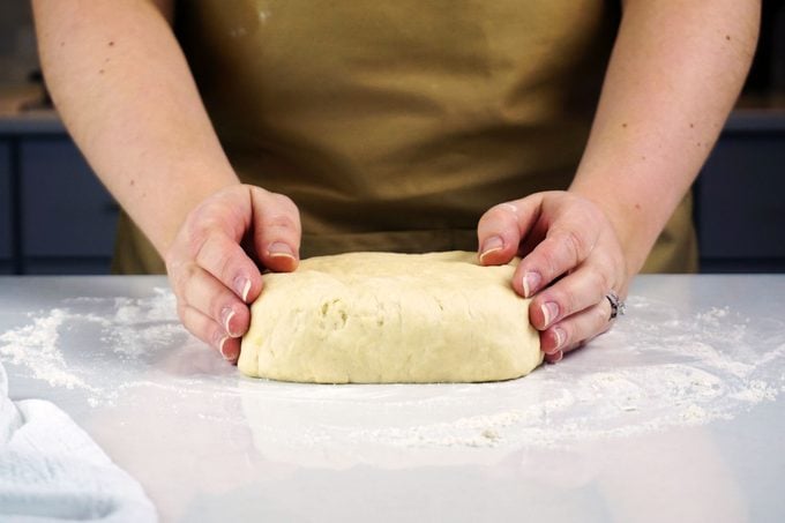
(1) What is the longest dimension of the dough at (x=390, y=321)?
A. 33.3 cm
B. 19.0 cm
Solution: B. 19.0 cm
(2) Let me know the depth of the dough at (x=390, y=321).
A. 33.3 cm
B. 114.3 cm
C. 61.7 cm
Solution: B. 114.3 cm
